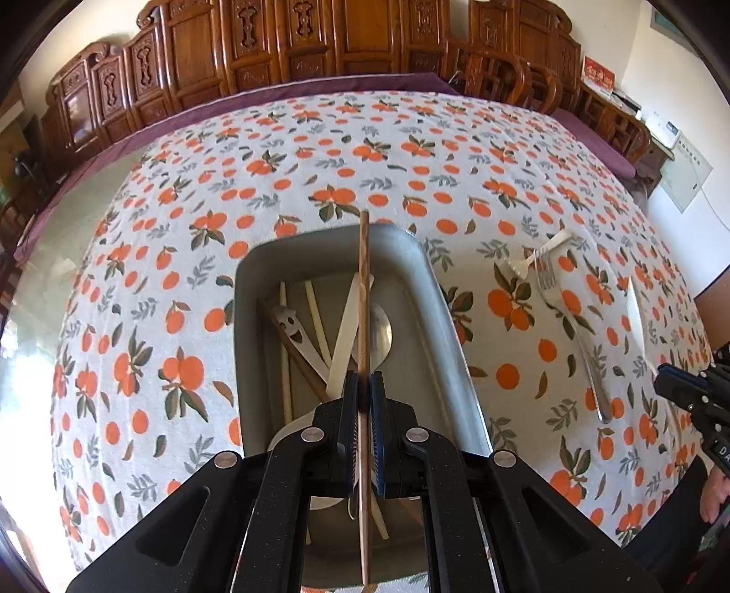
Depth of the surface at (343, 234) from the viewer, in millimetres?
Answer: It's about 188 mm away.
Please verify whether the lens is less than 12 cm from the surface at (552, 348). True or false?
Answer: false
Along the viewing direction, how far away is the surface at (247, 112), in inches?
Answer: Depth: 16.2 in.
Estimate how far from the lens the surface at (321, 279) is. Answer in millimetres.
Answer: About 221 mm from the camera.
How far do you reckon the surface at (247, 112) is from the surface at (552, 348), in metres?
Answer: Approximately 0.609 m.
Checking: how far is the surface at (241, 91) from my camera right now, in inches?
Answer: 31.4 in.
